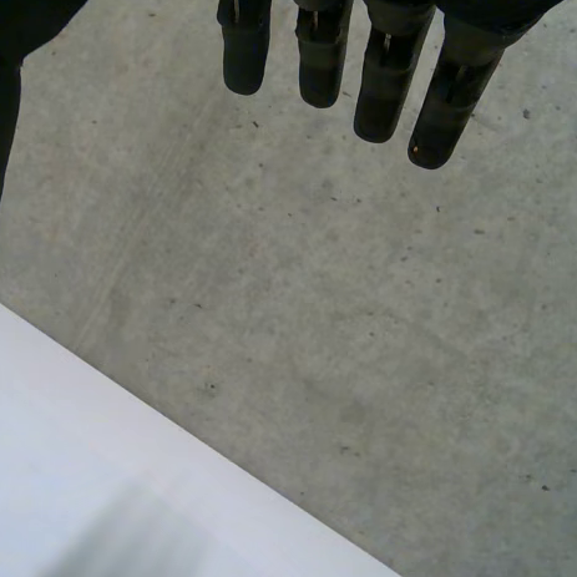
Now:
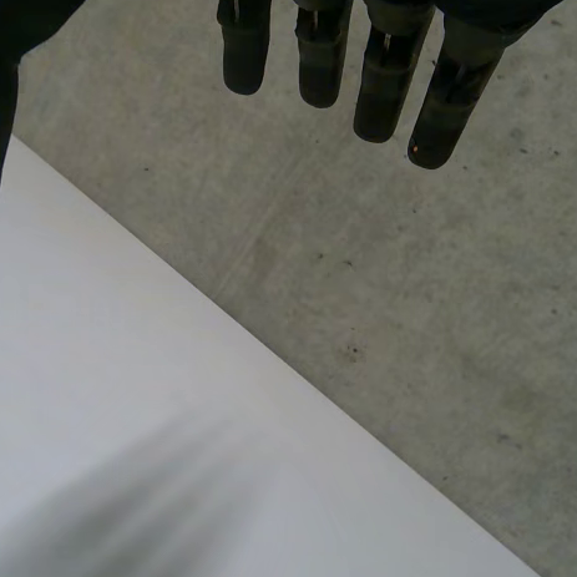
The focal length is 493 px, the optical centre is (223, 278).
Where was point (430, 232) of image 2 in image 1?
[266, 273]
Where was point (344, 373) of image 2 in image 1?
[205, 409]
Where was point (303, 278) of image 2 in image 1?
[158, 323]
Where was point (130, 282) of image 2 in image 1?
out of view
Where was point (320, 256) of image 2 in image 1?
[173, 301]
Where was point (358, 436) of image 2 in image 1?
[221, 468]
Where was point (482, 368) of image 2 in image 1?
[321, 389]
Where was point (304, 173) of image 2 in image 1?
[151, 224]
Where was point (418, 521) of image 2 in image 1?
[276, 540]
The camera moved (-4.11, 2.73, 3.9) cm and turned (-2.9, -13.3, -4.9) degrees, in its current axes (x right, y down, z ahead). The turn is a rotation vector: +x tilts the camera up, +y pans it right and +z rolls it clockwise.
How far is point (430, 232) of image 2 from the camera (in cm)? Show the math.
Match in image 1: (266, 273)
Lens distortion: small
Corrected for the turn = (266, 273) rotated by (2.9, 13.3, 4.9) degrees = (387, 256)
Shift in x = 387 - 430 = -43 px
Pixels from centre = 387 - 223 = 164 px
Depth = (focal length * move right - pixels from centre * move ahead) / shift = (493 * (-4.11) - 164 * 3.9) / (-43) = (-2026.23 - 639.6) / (-43) = -2665.83 / (-43) = 62.0 cm
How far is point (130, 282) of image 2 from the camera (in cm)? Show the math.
Match in image 1: out of view, so can't triangulate
Depth: about 65.1 cm
